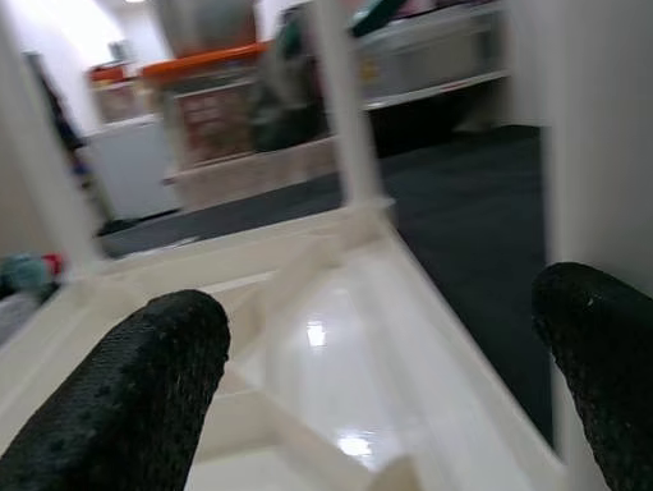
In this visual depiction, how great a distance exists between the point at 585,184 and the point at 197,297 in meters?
0.077

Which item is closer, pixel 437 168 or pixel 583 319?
pixel 583 319

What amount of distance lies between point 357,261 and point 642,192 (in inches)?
17.13

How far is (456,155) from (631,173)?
82.3cm

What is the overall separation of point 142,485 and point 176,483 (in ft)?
0.037

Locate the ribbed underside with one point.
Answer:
[321,375]

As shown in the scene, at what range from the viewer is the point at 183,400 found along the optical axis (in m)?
0.080

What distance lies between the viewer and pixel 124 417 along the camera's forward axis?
64 mm

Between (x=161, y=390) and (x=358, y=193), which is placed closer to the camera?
(x=161, y=390)

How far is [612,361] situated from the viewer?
0.076m

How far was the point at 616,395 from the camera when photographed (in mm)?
75

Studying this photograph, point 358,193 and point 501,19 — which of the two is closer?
point 358,193

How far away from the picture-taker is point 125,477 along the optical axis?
0.206 ft

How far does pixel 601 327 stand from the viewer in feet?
0.258

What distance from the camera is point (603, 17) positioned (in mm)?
87

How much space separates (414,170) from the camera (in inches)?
33.34

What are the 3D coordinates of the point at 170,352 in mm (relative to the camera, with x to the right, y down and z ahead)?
(-23, 16, 77)

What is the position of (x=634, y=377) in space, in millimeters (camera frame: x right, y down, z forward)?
(44, 19, 71)
